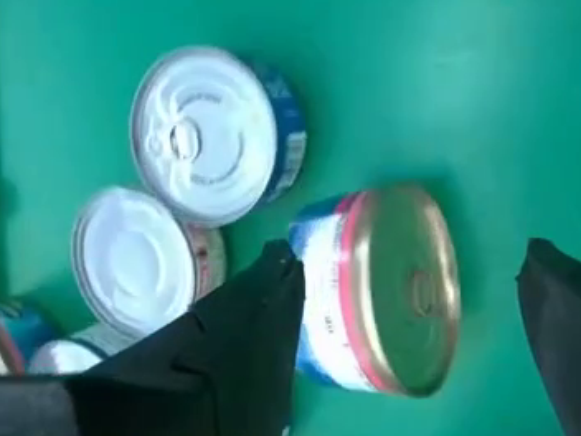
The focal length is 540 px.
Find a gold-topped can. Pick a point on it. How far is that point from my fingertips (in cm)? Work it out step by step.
Where the fingertips would meet: at (409, 270), depth ≈ 11.0 cm
Gold-topped can: at (388, 289), depth ≈ 19.2 cm
Forward = object depth - fingertip depth = 19.2 - 11.0 = 8.2 cm
Right of the fingertips ≈ 0.0 cm
Down from the fingertips ≈ 2.1 cm
Distance = √(forward² + right² + down²) = √(8.2² + 0.0² + 2.1²) = 8.5 cm
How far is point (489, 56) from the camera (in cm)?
23.7
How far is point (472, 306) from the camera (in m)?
0.26
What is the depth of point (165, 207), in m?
0.28
